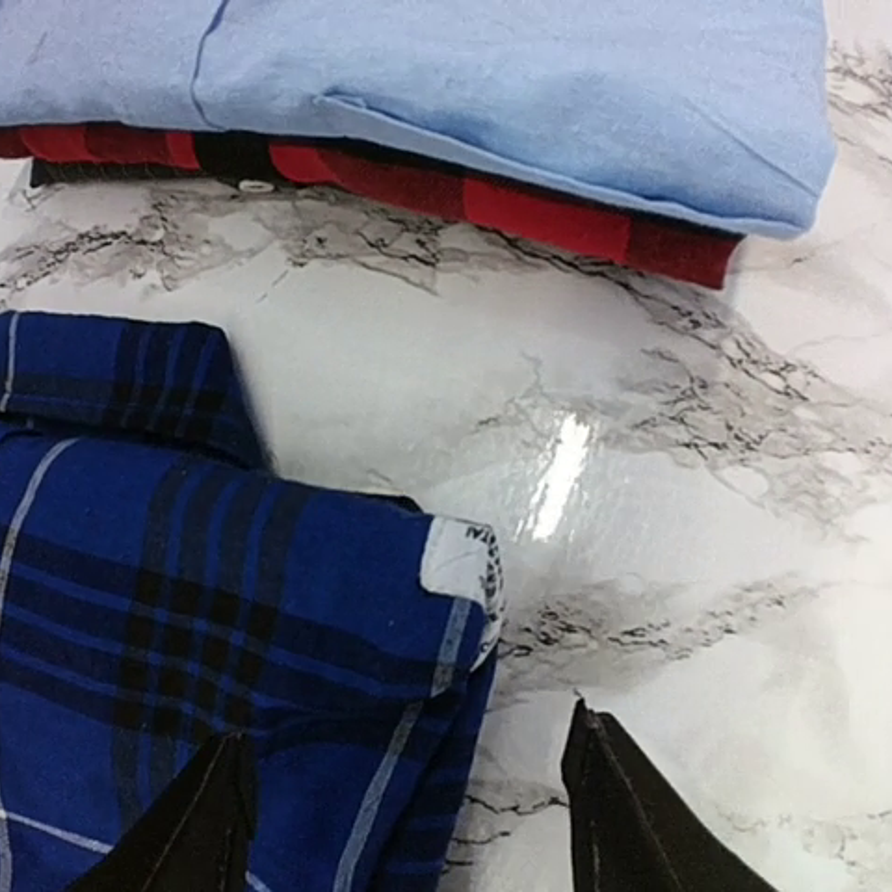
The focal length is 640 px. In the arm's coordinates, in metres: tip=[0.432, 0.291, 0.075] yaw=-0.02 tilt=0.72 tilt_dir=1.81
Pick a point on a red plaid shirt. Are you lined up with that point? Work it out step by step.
Red plaid shirt: pixel (552, 214)
Where the gripper would land if it went straight down: (427, 727)
Gap right in the image ≈ 0.033 m
Gap up in the image ≈ 0.108 m
Image right, in the arm's axes = (cos(yaw), sin(yaw)) = (cos(-0.02), sin(-0.02)) = (1.000, -0.020)
Image up, in the arm's axes = (-sin(yaw), cos(yaw)) = (0.020, 1.000)
Move = gap right × image right + gap up × image up = 0.033 × (1.000, -0.020) + 0.108 × (0.020, 1.000) = (0.035, 0.107) m
New position = tip + move = (0.432, 0.291) + (0.035, 0.107) = (0.467, 0.398) m
Length of the move = √(0.035² + 0.107²) = 0.113 m
Lined up (within 0.02 m)? 0.113 ≥ 0.02, so no
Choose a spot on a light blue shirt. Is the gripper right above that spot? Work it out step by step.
Light blue shirt: pixel (422, 84)
Where the gripper would land if it went straight down: (427, 727)
Gap right in the image ≈ 0.011 m
Gap up in the image ≈ 0.111 m
Image right, in the arm's axes = (cos(yaw), sin(yaw)) = (cos(-0.02), sin(-0.02)) = (1.000, -0.020)
Image up, in the arm's axes = (-sin(yaw), cos(yaw)) = (0.020, 1.000)
Move = gap right × image right + gap up × image up = 0.011 × (1.000, -0.020) + 0.111 × (0.020, 1.000) = (0.013, 0.111) m
New position = tip + move = (0.432, 0.291) + (0.013, 0.111) = (0.445, 0.402) m
Length of the move = √(0.013² + 0.111²) = 0.112 m
Lined up (within 0.02 m)? 0.112 ≥ 0.02, so no
